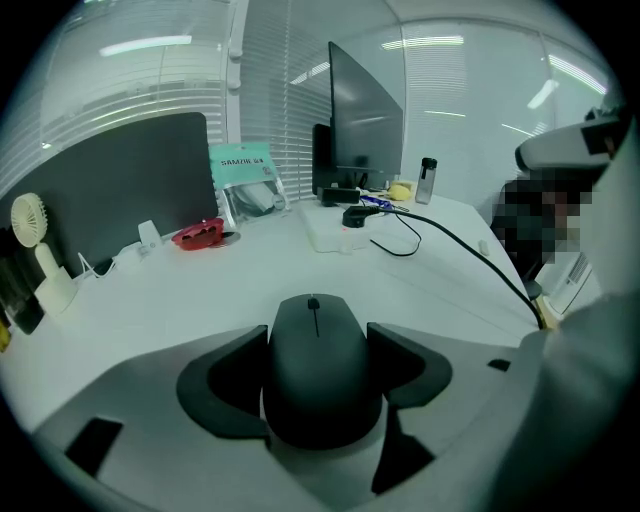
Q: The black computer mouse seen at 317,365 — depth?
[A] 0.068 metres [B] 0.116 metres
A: [A]
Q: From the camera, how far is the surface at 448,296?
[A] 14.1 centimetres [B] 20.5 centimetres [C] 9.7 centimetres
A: [A]
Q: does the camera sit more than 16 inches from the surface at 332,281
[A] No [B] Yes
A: [A]
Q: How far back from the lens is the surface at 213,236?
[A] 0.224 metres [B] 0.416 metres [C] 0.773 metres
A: [A]
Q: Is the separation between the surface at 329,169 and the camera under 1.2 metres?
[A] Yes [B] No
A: [A]
